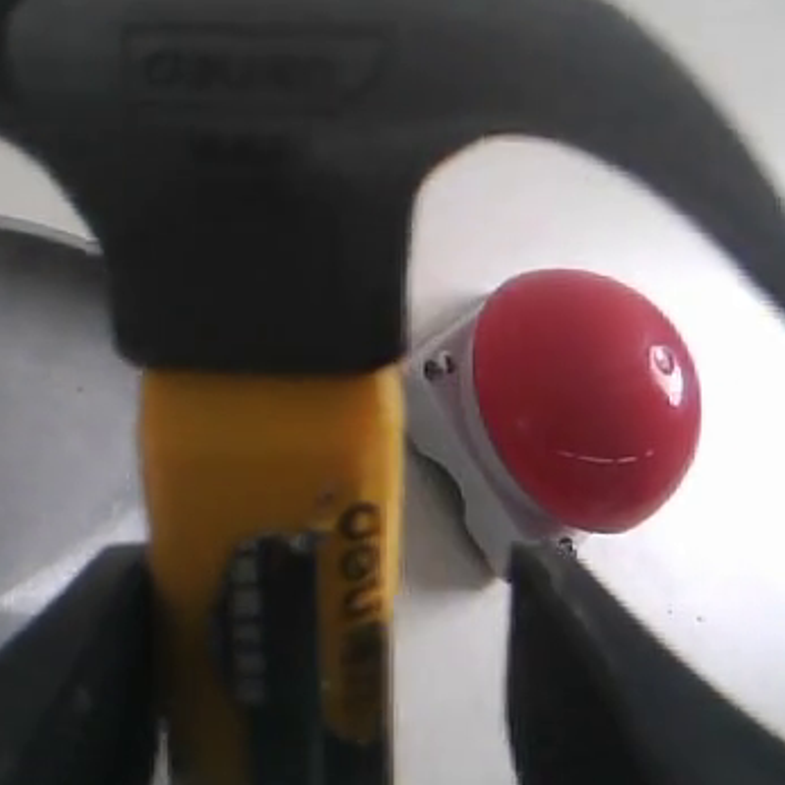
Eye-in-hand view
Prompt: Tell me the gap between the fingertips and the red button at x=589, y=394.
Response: 0.235 m

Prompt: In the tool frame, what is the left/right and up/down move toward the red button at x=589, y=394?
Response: right: 0.076 m, down: 0.067 m

